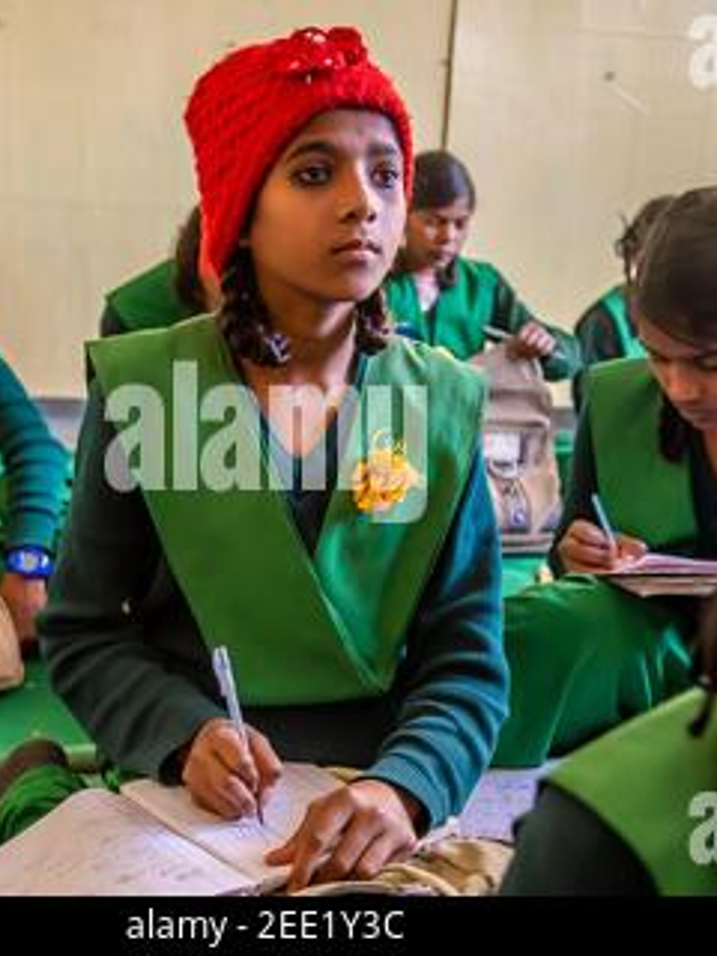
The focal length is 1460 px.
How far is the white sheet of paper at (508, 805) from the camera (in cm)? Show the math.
Edge pixels: (457, 834), (552, 764)
Actual size ≈ 14.4 cm
Apparent size = √((552 − 457)² + (834 − 764)²) = 118 px
Depth = focal length × actual size ÷ apparent size = 1460 × 14.4 ÷ 118 = 178.2 cm
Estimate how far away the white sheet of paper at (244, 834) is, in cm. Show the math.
Edge pixels: (120, 786), (337, 786)
Actual size ≈ 17.9 cm
Apparent size = 337 − 120 = 217 px
Depth = focal length × actual size ÷ apparent size = 1460 × 17.9 ÷ 217 = 120.4 cm
